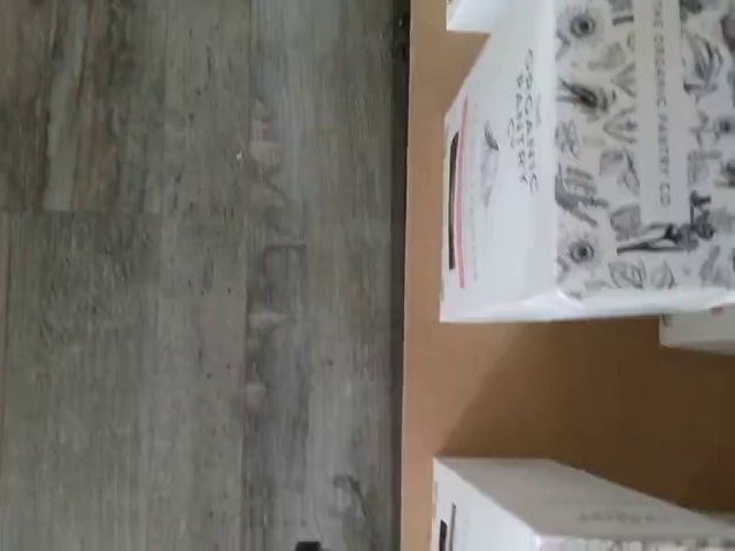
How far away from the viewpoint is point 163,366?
1.421 ft

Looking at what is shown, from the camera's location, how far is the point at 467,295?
318 mm

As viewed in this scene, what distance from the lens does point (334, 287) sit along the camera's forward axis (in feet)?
1.48

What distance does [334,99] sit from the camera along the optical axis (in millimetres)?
464

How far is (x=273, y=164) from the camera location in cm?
45.5

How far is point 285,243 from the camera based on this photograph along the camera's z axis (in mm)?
450

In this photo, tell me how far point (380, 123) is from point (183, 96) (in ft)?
0.43

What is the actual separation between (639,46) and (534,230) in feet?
0.21

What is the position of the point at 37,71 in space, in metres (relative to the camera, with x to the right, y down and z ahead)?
(-0.216, -0.137, 0.443)

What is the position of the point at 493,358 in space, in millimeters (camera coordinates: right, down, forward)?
(64, 39, 385)

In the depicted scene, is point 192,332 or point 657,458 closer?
point 657,458

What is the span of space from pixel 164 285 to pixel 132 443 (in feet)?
0.33

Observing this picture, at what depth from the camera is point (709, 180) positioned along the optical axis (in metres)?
0.21

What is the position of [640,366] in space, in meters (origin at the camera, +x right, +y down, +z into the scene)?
(0.146, 0.044, 0.387)

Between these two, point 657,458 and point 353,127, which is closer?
point 657,458

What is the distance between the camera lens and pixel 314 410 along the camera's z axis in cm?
44.2

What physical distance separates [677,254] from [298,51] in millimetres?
330

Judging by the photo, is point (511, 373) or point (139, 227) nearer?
point (511, 373)

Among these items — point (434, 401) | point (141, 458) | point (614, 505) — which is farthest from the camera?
point (141, 458)

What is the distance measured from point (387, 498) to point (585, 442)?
133 mm

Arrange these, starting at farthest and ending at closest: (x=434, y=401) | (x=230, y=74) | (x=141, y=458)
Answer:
1. (x=230, y=74)
2. (x=141, y=458)
3. (x=434, y=401)

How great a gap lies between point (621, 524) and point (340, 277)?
0.893 feet

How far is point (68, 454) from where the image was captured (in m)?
0.42
